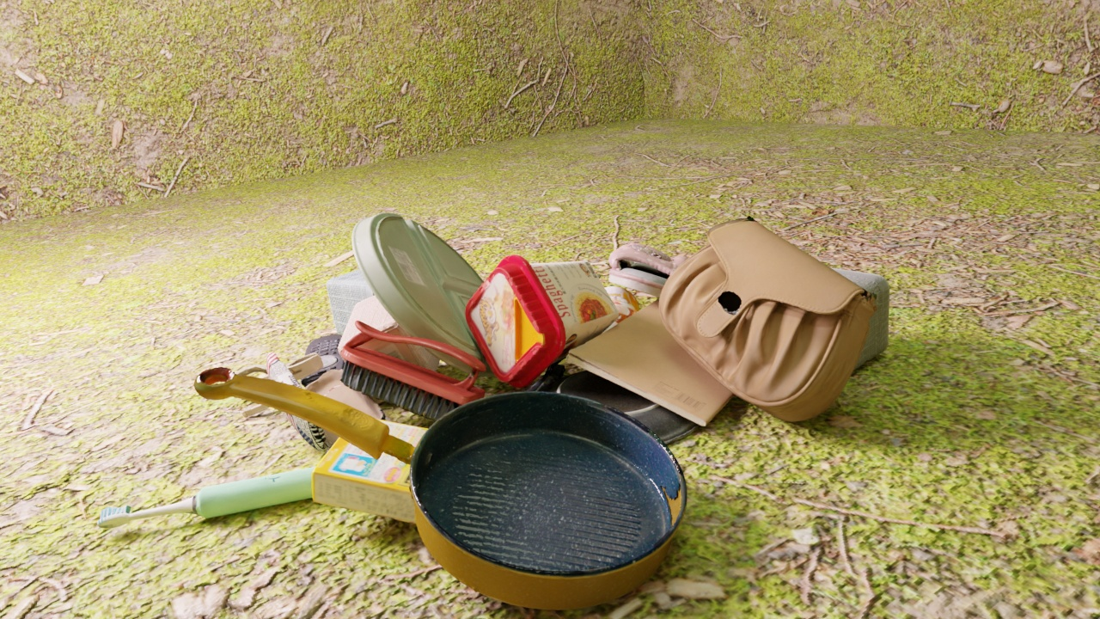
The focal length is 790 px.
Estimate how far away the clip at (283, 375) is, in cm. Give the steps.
Opposite edges: (242, 410), (324, 363)
True size parallel to the image plane ≈ 10.2 cm
Size in the image = √((324 - 242)² + (410 - 363)²) = 95 px
Depth = focal length × true size / size in the image = 790 × 10.2 / 95 = 84.8 cm
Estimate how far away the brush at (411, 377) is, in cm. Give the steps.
Opposite edges: (342, 344), (484, 396)
True size parallel to the image plane ≈ 14.7 cm
Size in the image = √((484 - 342)² + (396 - 344)²) = 151 px
Depth = focal length × true size / size in the image = 790 × 14.7 / 151 = 76.9 cm
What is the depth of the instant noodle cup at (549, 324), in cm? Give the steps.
Opposite edges: (479, 348), (591, 265)
True size parallel to the image plane ≈ 14.7 cm
Size in the image = √((591 - 479)² + (348 - 265)²) = 139 px
Depth = focal length × true size / size in the image = 790 × 14.7 / 139 = 83.5 cm
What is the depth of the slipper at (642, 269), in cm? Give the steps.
Opposite edges: (609, 256), (673, 272)
True size parallel to the image plane ≈ 8.5 cm
Size in the image = √((673 - 609)² + (272 - 256)²) = 66 px
Depth = focal length × true size / size in the image = 790 × 8.5 / 66 = 101.7 cm
